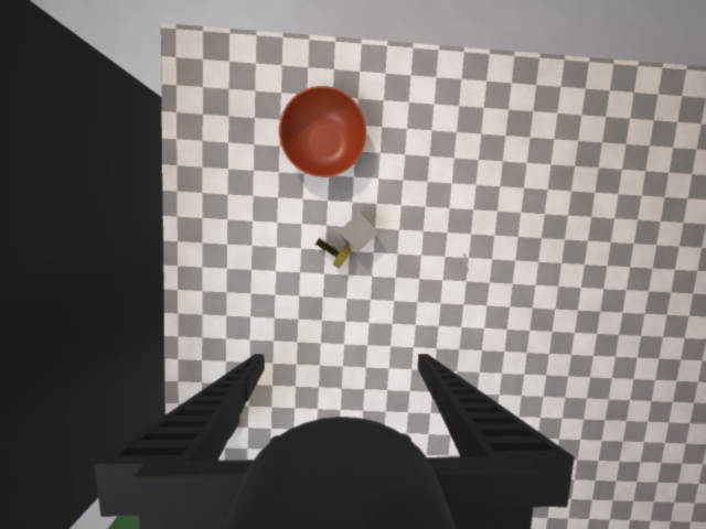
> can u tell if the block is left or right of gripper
right
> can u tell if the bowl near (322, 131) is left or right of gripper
left
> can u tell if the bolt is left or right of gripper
left
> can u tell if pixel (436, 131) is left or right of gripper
right
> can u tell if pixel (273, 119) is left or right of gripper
left
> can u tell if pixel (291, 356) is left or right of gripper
left
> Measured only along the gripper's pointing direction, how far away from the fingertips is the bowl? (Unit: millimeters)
349
